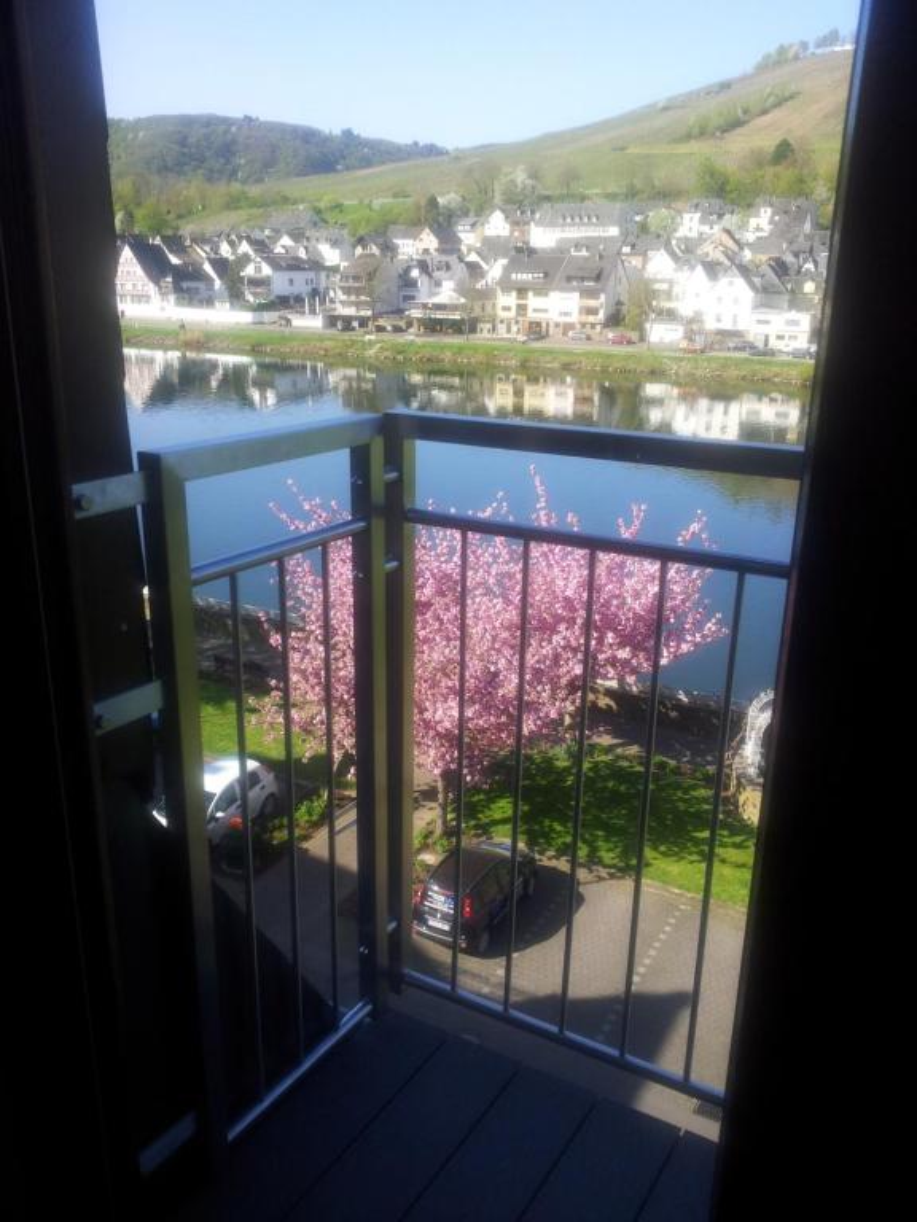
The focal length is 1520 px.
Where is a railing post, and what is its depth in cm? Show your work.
Pixel: (183, 759)
Edges: (155, 454), (217, 1160)
Apparent size = sqrt((217 - 155)**2 + (1160 - 454)**2) = 709 px
Real size ~ 98.0 cm
Depth = focal length * real size / apparent size = 1520 * 98.0 / 709 = 210.1 cm
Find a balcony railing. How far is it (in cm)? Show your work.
Pixel: (389, 748)
Edges: (230, 1136), (484, 424)
Apparent size = sqrt((484 - 230)**2 + (1136 - 424)**2) = 756 px
Real size ~ 122.8 cm
Depth = focal length * real size / apparent size = 1520 * 122.8 / 756 = 246.9 cm
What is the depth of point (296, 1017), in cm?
252.8
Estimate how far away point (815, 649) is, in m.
1.577
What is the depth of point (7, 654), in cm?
176.8
